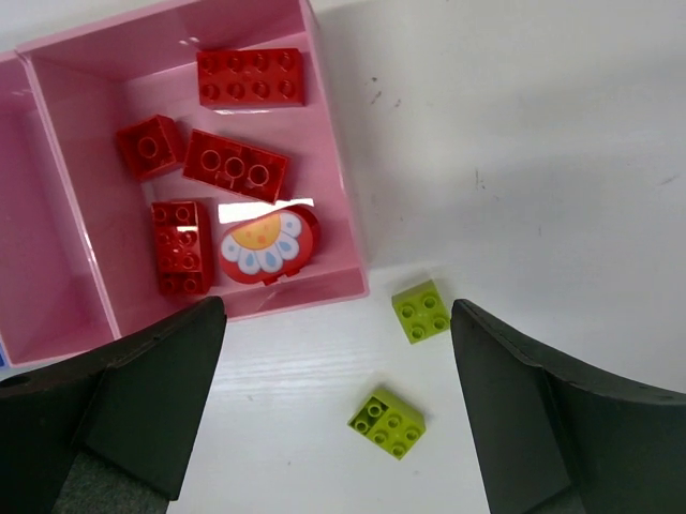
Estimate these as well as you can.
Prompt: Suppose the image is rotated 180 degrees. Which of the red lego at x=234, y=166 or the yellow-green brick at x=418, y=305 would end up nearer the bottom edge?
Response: the red lego

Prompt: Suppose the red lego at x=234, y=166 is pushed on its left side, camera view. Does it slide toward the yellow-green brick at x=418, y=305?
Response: yes

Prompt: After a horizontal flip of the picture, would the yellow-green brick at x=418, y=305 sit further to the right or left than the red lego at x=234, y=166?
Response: left

